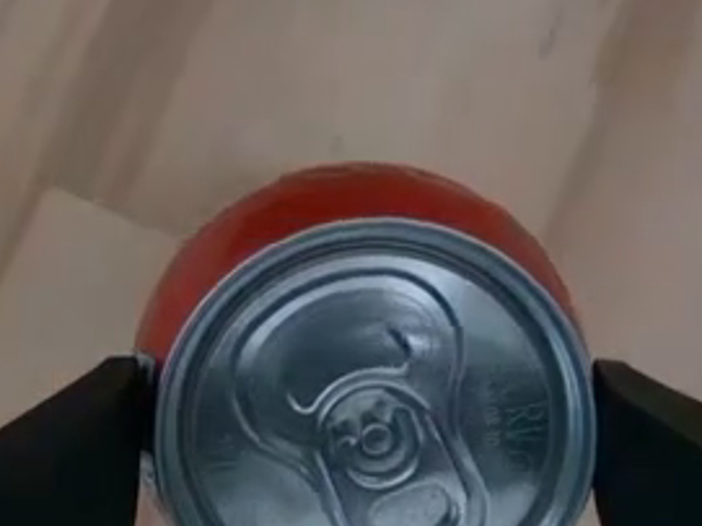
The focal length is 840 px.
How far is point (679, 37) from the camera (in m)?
0.25
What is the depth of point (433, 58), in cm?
24.2
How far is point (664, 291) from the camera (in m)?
0.25
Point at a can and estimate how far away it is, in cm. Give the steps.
Location: (371, 449)
Edge pixels: (156, 431), (588, 380)
Apparent span = sqrt((588 - 156)^2 + (431 - 380)^2) = 435 px
Actual span ≈ 5.1 cm
Distance from the camera = focal length * actual span / apparent span = 840 * 5.1 / 435 = 9.8 cm
